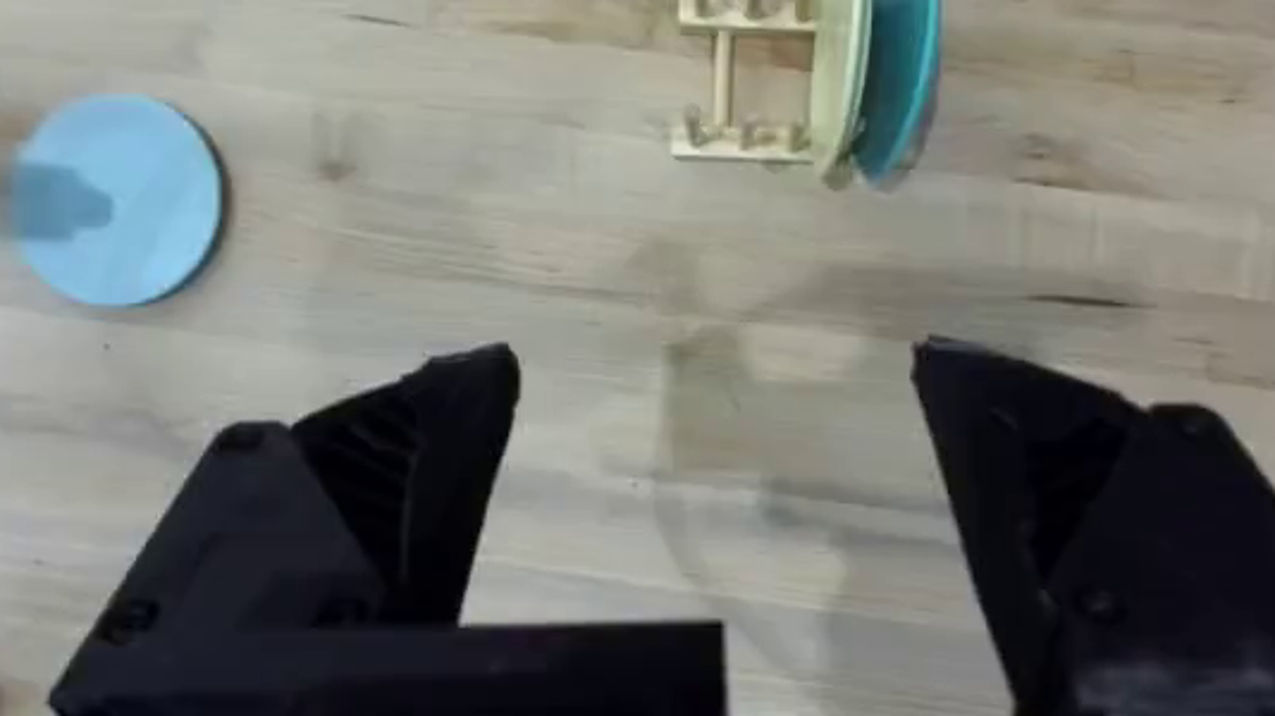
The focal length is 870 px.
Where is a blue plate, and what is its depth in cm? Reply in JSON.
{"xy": [118, 199], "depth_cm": 47.1}
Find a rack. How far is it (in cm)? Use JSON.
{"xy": [746, 70], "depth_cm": 46.5}
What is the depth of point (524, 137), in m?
0.470
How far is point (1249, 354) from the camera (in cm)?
45.2
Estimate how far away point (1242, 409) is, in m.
0.452
